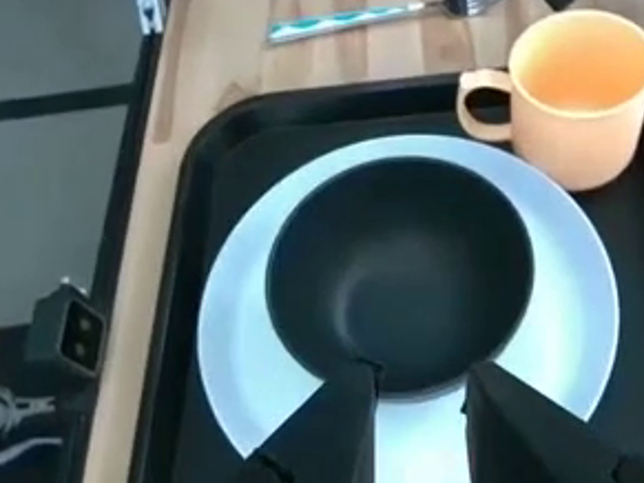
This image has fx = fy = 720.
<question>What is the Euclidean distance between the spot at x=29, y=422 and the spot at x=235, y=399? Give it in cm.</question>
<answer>104.0 cm</answer>
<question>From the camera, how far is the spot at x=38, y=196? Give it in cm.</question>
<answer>175.5 cm</answer>
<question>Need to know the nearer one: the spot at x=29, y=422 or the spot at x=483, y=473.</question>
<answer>the spot at x=483, y=473</answer>
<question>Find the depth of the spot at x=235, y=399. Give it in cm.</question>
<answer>44.9 cm</answer>
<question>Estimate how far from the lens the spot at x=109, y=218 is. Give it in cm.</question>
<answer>57.5 cm</answer>
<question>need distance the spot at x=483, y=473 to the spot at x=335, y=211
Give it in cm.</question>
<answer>35.7 cm</answer>
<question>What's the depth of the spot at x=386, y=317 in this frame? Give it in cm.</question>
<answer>44.2 cm</answer>
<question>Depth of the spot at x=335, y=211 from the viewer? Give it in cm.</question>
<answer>44.7 cm</answer>
